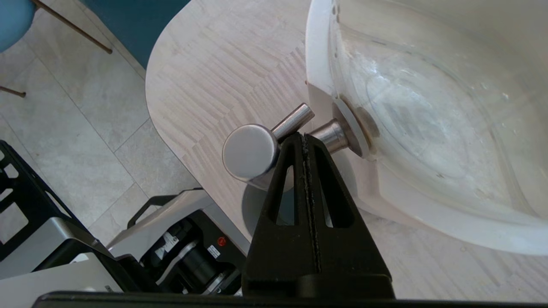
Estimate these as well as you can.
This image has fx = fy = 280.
The depth of point column 122, row 24 is 30.9 in.
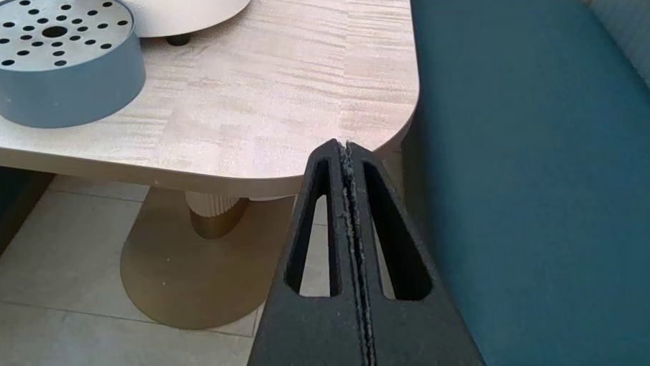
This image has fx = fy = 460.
The depth of point column 226, row 65 is 16.2 in.
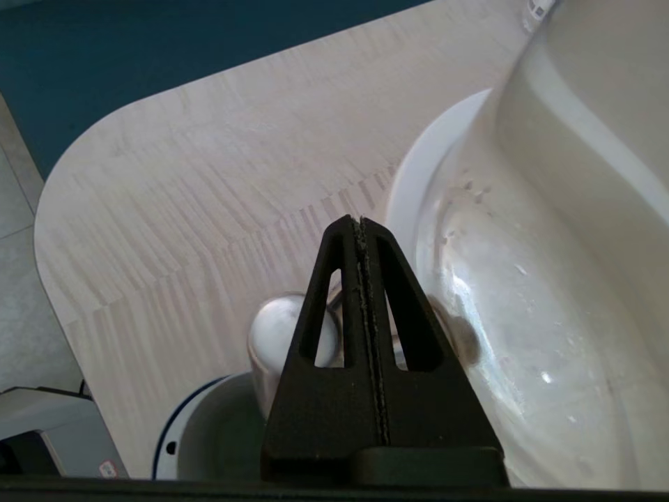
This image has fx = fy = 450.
The depth of point column 159, row 305 is 14.5 in.
